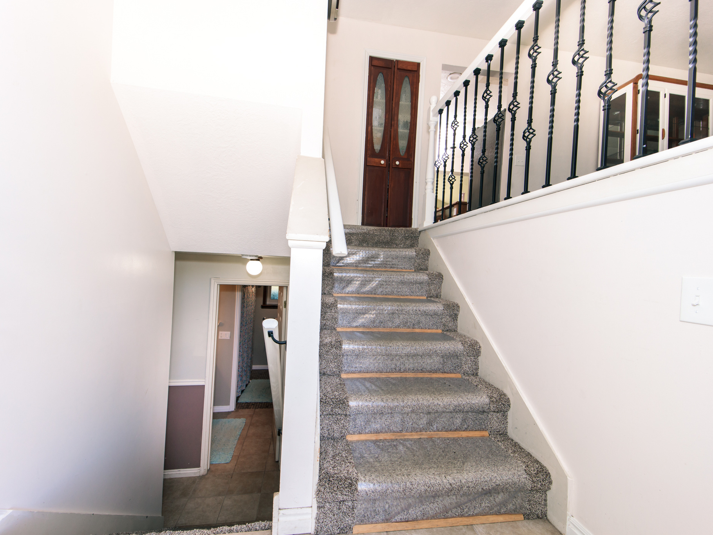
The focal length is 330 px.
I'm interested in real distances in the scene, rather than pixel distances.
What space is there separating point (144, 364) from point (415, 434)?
170 cm

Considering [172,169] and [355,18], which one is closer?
[172,169]

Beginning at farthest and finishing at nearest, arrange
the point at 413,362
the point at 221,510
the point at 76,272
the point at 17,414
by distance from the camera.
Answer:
the point at 221,510
the point at 413,362
the point at 76,272
the point at 17,414

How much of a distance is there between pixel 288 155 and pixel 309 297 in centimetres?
105

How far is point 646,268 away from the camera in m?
1.00

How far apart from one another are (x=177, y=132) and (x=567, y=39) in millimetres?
3782

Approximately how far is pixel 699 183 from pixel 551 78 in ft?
2.62

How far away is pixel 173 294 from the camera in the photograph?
10.4 ft

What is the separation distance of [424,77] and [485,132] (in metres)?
1.79

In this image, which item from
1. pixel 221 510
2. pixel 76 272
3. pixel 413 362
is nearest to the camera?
pixel 76 272

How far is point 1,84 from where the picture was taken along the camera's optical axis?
35.0 inches

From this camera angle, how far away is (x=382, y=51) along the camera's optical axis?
11.3 feet

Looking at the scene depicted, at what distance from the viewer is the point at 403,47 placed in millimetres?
3499

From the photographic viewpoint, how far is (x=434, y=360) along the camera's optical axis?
6.00 feet

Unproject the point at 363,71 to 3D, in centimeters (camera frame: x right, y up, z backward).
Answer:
(6, 204, -345)

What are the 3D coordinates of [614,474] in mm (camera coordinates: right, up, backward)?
(808, -652, -1066)

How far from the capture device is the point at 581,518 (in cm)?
118

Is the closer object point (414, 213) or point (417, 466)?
point (417, 466)

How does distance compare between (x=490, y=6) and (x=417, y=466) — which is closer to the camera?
(x=417, y=466)

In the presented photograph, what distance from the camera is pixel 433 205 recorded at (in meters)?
2.73

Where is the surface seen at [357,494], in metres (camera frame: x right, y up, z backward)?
(0.00, -0.83, -1.21)

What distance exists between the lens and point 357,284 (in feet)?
7.51

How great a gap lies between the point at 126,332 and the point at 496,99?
14.4ft
